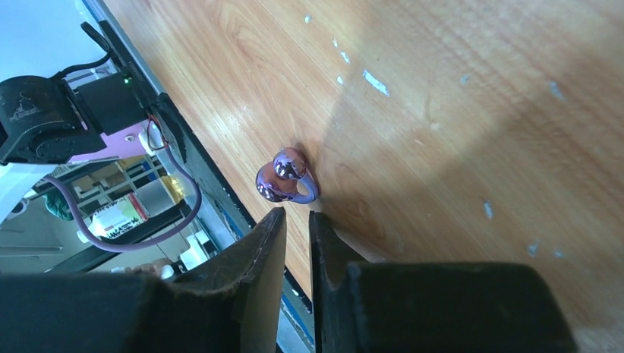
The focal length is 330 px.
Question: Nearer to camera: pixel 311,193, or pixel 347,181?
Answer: Pixel 347,181

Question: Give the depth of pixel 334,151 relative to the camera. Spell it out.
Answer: One hundred ten millimetres

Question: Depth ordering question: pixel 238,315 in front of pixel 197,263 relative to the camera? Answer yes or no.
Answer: Yes

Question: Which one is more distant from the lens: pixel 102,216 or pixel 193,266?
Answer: Pixel 193,266

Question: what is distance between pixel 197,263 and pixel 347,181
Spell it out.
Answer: One thousand thirty millimetres

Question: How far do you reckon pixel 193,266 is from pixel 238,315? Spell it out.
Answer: One thousand fifty-nine millimetres

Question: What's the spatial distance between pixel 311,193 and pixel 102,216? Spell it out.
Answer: Seven hundred forty-seven millimetres

